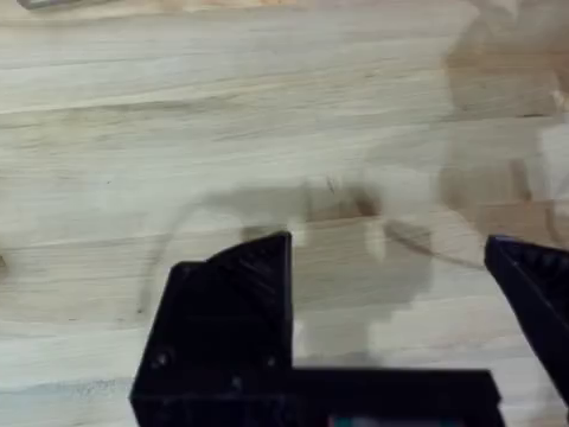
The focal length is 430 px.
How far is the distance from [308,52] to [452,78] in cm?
15.4

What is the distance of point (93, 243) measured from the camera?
441 mm

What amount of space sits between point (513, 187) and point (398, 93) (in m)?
0.156

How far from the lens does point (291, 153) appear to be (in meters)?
0.447

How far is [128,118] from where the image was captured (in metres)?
0.449

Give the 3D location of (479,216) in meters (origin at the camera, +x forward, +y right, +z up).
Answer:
(0.445, 0.203, -0.003)

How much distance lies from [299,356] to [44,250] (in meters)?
0.278

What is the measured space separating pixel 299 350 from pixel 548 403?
0.261 metres

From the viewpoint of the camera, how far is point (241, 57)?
453mm

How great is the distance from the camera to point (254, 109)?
1.476ft

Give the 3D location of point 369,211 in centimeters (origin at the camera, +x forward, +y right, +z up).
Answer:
(44.4, 8.8, 0.2)

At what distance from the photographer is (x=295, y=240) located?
44.1 centimetres

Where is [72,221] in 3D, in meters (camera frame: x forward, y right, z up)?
(0.442, -0.214, -0.008)

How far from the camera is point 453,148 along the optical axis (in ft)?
1.473

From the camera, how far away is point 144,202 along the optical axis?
0.443 m

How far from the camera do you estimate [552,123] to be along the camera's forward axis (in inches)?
17.78

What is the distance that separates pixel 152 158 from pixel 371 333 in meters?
0.287

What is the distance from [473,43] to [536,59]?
7.0 centimetres
